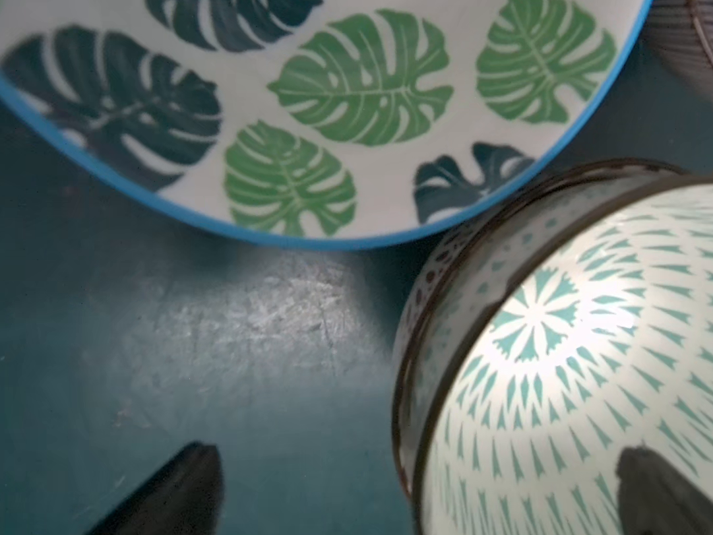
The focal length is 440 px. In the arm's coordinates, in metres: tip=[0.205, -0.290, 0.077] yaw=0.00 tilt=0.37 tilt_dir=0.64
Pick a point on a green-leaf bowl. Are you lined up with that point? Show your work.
Green-leaf bowl: pixel (314, 33)
Going straight down, the gripper lands at: (414, 456)
Gap right in the picture ≈ -0.013 m
Gap up in the picture ≈ 0.088 m
Picture right, in the arm's axes = (cos(yaw), sin(yaw)) = (cos(0.00), sin(0.00)) = (1.000, 0.000)
Picture up, in the arm's axes = (-sin(yaw), cos(yaw)) = (0.000, 1.000)
Move = gap right × picture right + gap up × picture up = -0.013 × (1.000, 0.000) + 0.088 × (0.000, 1.000) = (-0.013, 0.088) m
Goal = tip + move = (0.205, -0.290) + (-0.013, 0.088) = (0.192, -0.202) m
Length of the move = √((-0.013)² + 0.088²) = 0.089 m
Lined up (within 0.02 m)? 0.089 ≥ 0.02, so no
